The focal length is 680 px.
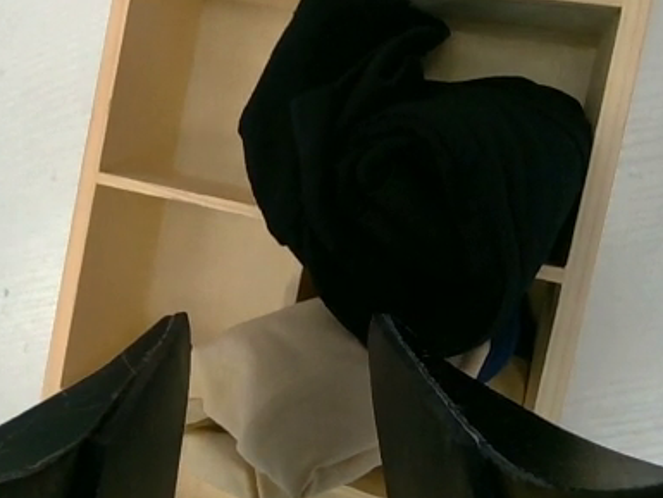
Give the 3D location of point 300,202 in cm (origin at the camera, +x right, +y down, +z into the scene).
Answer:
(-0.8, -1.1, 16.3)

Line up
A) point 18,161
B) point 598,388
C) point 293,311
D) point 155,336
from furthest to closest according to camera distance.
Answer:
point 18,161 → point 598,388 → point 293,311 → point 155,336

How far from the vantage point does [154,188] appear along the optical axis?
0.209 m

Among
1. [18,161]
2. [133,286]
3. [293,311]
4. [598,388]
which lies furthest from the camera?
[18,161]

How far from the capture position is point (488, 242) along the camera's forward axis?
147 millimetres

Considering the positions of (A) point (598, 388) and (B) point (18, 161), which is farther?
(B) point (18, 161)

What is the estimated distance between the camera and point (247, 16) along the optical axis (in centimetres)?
24.8

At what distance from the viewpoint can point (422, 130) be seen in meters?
0.144

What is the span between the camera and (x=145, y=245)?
25.4 centimetres

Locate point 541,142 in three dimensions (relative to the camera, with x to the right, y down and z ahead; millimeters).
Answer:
(48, -25, 159)

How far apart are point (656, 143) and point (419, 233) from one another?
4.41 inches

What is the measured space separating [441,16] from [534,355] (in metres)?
0.107

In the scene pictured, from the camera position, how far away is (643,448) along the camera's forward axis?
0.760 feet

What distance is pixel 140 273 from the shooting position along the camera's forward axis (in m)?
0.255

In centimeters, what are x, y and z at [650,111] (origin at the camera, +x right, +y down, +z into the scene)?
(10.3, -4.5, 22.3)

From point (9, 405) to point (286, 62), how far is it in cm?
21.5

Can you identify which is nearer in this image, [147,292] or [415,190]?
[415,190]

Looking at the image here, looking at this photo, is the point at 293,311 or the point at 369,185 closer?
the point at 369,185

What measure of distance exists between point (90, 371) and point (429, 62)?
15.9 cm

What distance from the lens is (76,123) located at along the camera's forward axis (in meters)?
0.271

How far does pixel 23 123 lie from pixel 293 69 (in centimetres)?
17.2

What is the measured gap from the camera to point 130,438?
3.53 inches

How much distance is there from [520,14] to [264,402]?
0.433ft
